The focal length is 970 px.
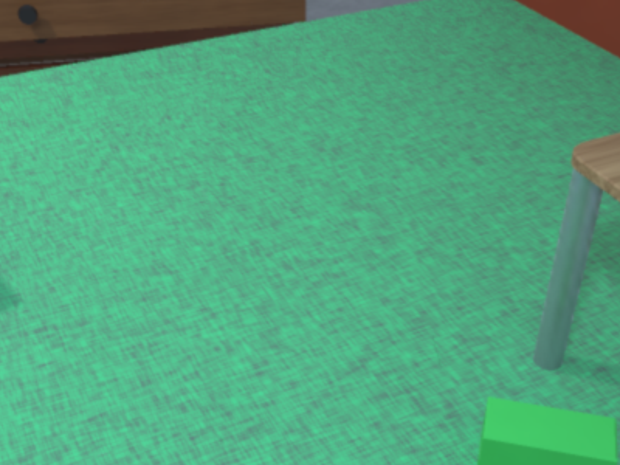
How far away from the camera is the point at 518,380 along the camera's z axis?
0.590 m

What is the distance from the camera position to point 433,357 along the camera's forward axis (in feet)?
1.989

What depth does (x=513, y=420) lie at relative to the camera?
511 mm

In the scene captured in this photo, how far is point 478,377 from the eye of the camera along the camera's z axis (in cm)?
59.2

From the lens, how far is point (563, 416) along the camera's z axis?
1.688 ft

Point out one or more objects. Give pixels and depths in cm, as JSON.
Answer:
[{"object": "block", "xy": [547, 450], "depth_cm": 49.6}]

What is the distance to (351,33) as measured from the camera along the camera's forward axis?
103.2 centimetres

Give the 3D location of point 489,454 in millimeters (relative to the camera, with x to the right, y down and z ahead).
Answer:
(95, 118, 507)

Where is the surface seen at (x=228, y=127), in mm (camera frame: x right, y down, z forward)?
(-71, -92, 853)

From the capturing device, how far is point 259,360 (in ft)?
1.969

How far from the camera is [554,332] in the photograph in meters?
0.582
